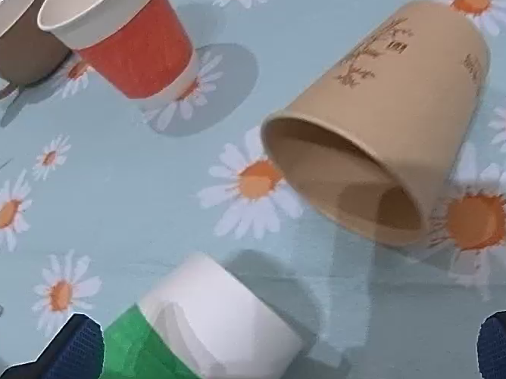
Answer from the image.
From the viewpoint of someone facing the lens, which side is the beige mug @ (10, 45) on when compared to the brown paper cup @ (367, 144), right or left?
=> right
Which direction should a lid resting on the beige mug be shifted in the image to cover the brown paper cup instead, right or left?
=> right
Reading the photo row by row from the top, which of the beige mug or the brown paper cup would you reach first?
=> the beige mug
If this picture were rotated 90 degrees clockwise, which of the brown paper cup or the beige mug would be further left?
=> the brown paper cup
With a depth crop keeping only points farther than some threshold, which of the beige mug or the brown paper cup could be kept while the other is removed?
=> the beige mug
With focus locked on the beige mug, does the brown paper cup sit behind the focus or in front of the focus?
=> in front of the focus
